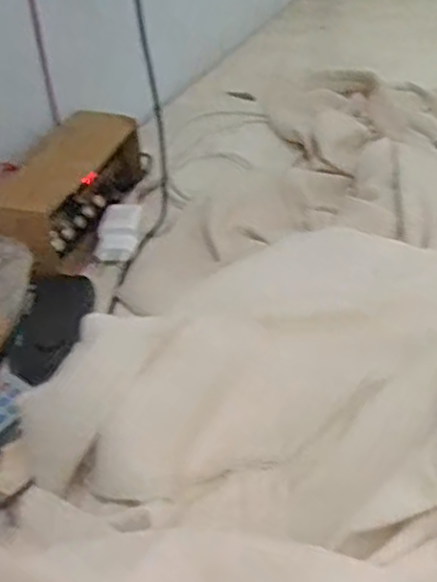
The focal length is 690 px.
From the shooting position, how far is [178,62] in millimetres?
884

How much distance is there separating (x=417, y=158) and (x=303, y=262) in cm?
15.5

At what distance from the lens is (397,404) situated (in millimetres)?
411

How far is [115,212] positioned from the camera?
2.004ft

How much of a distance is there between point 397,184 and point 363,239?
5.9 cm

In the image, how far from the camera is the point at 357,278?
50.7 cm

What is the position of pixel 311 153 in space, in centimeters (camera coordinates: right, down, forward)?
(9.3, -13.7, 68.7)

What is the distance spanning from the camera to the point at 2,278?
51.7 cm

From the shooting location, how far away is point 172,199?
0.634m

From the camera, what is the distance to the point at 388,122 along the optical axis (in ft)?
2.253

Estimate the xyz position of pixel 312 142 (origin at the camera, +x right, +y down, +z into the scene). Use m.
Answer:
(0.094, -0.148, 0.684)

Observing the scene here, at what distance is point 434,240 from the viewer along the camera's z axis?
1.719 ft

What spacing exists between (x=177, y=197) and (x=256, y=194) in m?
0.079

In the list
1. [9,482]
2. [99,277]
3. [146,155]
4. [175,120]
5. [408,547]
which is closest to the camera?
[408,547]

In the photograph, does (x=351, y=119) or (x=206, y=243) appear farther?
(x=351, y=119)

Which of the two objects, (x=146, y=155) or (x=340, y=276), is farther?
(x=146, y=155)

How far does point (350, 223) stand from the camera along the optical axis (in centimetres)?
56.1

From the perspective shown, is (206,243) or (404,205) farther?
(206,243)

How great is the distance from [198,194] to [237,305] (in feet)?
0.651

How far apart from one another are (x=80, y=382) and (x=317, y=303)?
18.8 cm

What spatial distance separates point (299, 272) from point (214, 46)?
0.543m

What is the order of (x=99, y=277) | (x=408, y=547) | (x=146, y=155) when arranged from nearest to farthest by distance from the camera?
(x=408, y=547) → (x=99, y=277) → (x=146, y=155)

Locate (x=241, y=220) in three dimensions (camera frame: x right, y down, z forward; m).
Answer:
(0.022, -0.066, 0.638)
